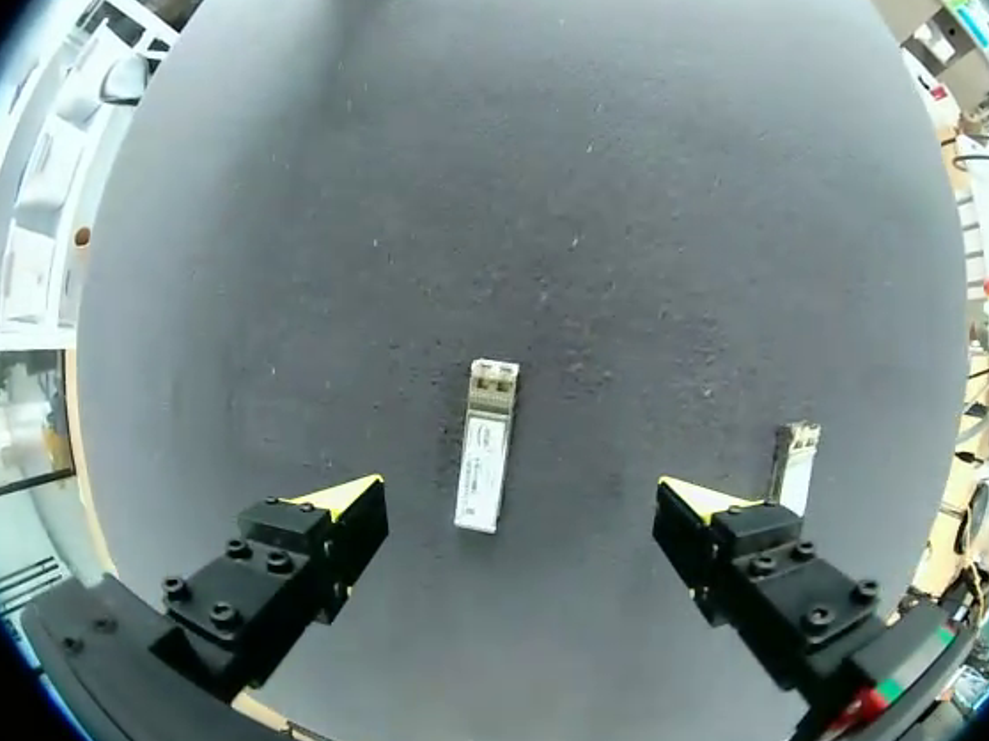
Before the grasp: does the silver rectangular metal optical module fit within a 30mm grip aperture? yes
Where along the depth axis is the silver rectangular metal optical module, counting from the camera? roughly 109mm
